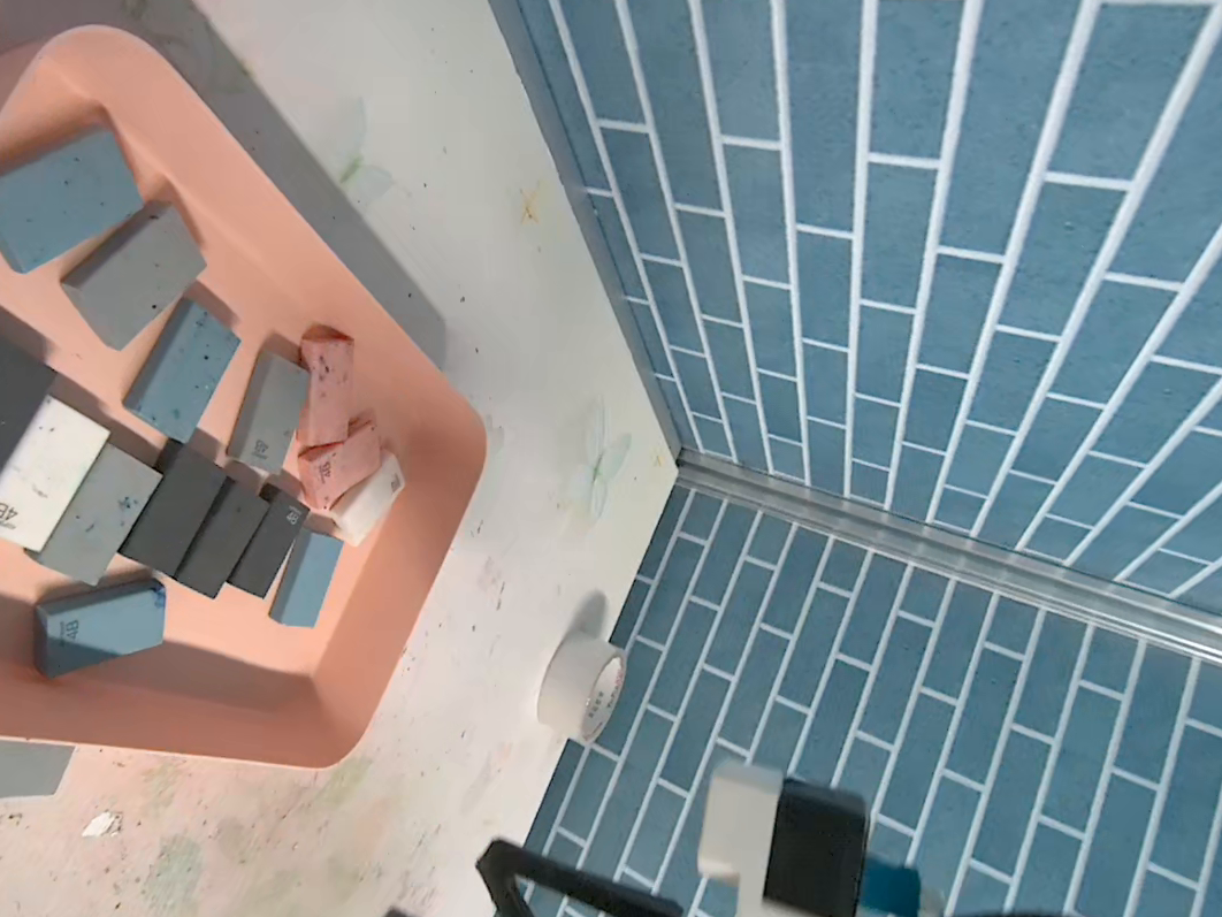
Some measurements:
By true physical size, the smaller of the salmon-pink storage box located at column 261, row 692 and the grey eraser located at column 131, row 279 is the grey eraser.
Camera depth of the large blue eraser located at column 69, row 192 relative to the salmon-pink storage box located at column 261, row 692: closer.
the depth move for the grey eraser located at column 131, row 279 to reach the salmon-pink storage box located at column 261, row 692, relative to the camera, is farther
Along the image's vertical axis, the grey eraser located at column 131, row 279 is displaced from the salmon-pink storage box located at column 261, row 692 in this direction: up.
